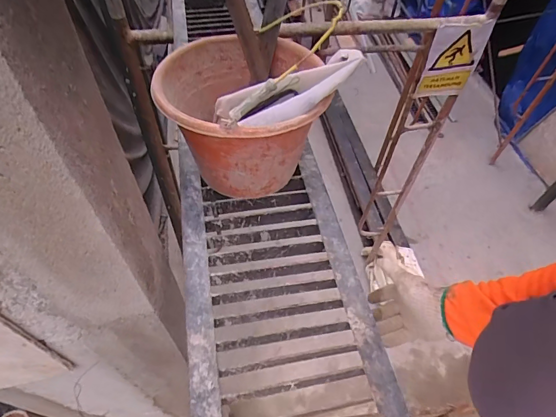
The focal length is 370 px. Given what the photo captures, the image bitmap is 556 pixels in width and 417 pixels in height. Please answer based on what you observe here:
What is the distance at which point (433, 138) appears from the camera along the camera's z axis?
64.89 inches

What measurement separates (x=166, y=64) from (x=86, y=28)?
181.1 centimetres

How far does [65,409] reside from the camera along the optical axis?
915 millimetres

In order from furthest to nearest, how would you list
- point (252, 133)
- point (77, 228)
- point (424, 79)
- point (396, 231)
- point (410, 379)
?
point (396, 231) → point (410, 379) → point (424, 79) → point (252, 133) → point (77, 228)

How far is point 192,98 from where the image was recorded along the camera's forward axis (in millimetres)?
698

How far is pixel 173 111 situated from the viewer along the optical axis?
53.9 cm

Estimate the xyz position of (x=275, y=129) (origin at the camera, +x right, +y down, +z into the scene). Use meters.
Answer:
(-0.003, -0.109, 0.520)

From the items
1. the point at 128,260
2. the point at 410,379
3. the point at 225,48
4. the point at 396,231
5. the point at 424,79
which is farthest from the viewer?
the point at 396,231

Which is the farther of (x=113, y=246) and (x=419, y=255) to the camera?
(x=419, y=255)

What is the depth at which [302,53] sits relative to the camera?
0.669 m

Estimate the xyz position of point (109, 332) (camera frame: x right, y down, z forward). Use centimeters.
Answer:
(-27.8, 20.5, 61.7)

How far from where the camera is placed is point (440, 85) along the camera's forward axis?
141.4 centimetres

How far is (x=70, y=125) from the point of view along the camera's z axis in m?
0.334

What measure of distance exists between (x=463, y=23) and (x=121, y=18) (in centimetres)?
107.0

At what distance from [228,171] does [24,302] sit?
0.340m

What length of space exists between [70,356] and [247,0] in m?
1.190

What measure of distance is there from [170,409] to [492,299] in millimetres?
1053

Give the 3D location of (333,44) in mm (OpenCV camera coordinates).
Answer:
(195, -574, 1310)

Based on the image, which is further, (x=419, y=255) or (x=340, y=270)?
(x=419, y=255)

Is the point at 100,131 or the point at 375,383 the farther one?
the point at 375,383

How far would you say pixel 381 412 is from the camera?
1.543 ft

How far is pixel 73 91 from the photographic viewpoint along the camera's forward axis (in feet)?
1.135

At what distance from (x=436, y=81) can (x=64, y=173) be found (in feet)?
4.571
